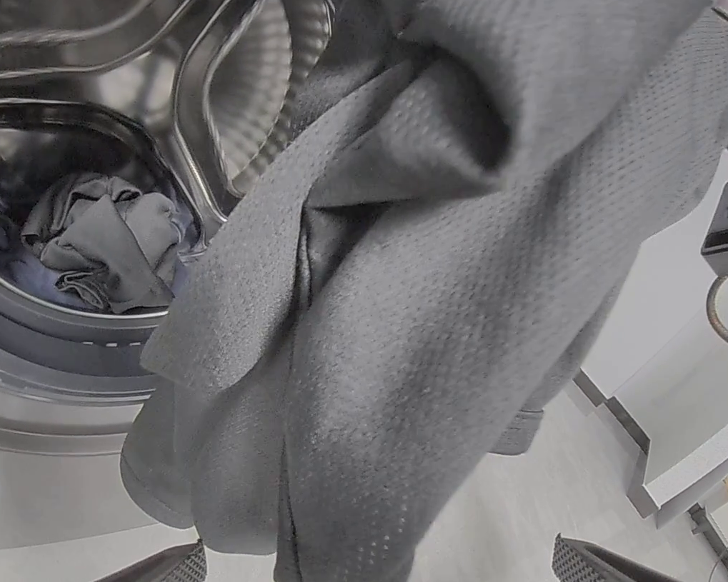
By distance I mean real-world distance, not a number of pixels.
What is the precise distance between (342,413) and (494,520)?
0.95 meters

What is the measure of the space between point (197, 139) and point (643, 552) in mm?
1889

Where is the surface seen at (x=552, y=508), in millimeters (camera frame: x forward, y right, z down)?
(939, 594, 658)

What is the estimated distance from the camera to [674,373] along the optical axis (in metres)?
1.84

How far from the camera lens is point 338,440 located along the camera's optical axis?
0.188ft

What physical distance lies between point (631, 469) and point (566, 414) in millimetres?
595

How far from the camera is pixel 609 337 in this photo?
205.0cm

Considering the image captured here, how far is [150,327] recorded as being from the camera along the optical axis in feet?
0.98

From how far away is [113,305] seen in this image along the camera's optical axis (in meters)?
0.28

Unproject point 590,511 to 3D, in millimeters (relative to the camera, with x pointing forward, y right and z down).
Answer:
(1040, 825, 764)

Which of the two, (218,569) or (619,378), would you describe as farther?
(619,378)

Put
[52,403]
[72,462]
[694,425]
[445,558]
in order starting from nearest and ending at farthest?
[52,403], [72,462], [445,558], [694,425]

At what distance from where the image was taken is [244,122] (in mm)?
460

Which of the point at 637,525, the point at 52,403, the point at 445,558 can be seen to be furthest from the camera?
the point at 637,525

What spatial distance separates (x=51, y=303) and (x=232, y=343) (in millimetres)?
285

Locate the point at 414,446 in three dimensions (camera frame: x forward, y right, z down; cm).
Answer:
(5.2, 0.8, 2.3)

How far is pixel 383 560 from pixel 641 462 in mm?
2458

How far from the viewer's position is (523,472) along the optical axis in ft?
3.31

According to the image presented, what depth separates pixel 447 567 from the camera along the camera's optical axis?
23.31 inches

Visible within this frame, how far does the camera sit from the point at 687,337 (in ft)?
5.89

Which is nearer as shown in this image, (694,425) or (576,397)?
(694,425)

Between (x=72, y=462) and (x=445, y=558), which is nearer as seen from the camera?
(x=72, y=462)

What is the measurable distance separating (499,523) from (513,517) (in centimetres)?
7.2
